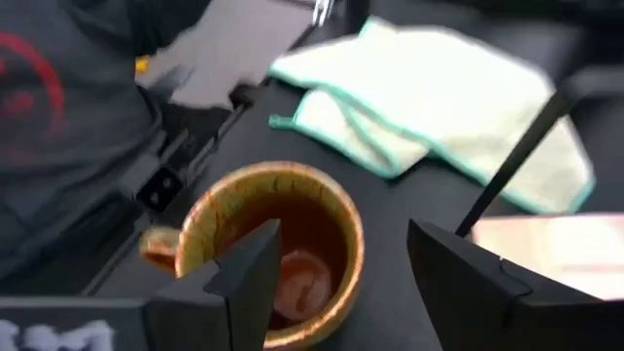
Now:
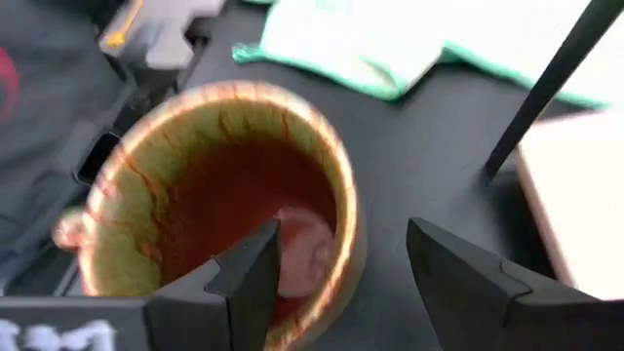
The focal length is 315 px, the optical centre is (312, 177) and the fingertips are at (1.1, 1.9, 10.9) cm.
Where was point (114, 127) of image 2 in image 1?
[168, 163]
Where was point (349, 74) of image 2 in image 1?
[359, 154]
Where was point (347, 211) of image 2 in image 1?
[357, 253]
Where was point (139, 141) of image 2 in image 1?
[220, 188]
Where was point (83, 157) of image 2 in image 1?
[142, 183]
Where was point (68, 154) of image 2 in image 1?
[133, 179]
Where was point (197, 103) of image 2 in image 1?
[263, 170]
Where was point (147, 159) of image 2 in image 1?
[221, 200]
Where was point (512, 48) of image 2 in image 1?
[477, 157]
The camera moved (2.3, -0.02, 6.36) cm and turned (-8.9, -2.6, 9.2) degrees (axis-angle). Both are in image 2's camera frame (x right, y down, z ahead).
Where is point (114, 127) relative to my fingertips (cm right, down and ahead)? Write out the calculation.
Match in image 1: (168, 163)
Lens distortion: small
Without the rotation = (168, 163) rotated by (8.9, 2.6, -9.2) degrees = (179, 136)
Parallax in x = 179 − 114 = 65 px
Pixels from centre = 179 − 312 = -133 px
Depth = (focal length × move right − pixels from centre × move ahead) ÷ parallax = (315 × 2.3 − (-133) × 6.36) ÷ 65 = (724.5 − (-845.88)) ÷ 65 = 1570.38 ÷ 65 = 24.2 cm
Right of the camera ≈ -15.4 cm
Down from the camera ≈ -3.9 cm
Offset = (right, down, depth) − fingertips = (-15.4, -3.9, 24.2) − (1.1, 1.9, 10.9) = (-16.5, -5.8, 13.3) cm
Between the fingers? no
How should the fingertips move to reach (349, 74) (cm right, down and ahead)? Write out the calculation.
Match in image 1: (359, 154)
Lens distortion: small
Without the rotation = (359, 154) rotated by (8.9, 2.6, -9.2) degrees = (367, 95)
Parallax in y = 95 − 74 = 21 px
Pixels from centre = 95 − 177 = -82 px
Depth = (focal length × move down − pixels from centre × move ahead) ÷ parallax = (315 × (-0.02) − (-82) × 6.36) ÷ 21 = (-6.3 − (-521.52)) ÷ 21 = 515.22 ÷ 21 = 24.5 cm
Right of the camera = (x − centre x) × depth ÷ focal length = (349 − 312) × 24.5 ÷ 315 = 2.9 cm
Down from the camera = (y − centre y) × depth ÷ focal length = (74 − 177) × 24.5 ÷ 315 = -8.0 cm
Offset = (right, down, depth) − fingertips = (2.9, -8.0, 24.5) − (1.1, 1.9, 10.9) = (1.8, -9.9, 13.6) cm
Between the fingers? no
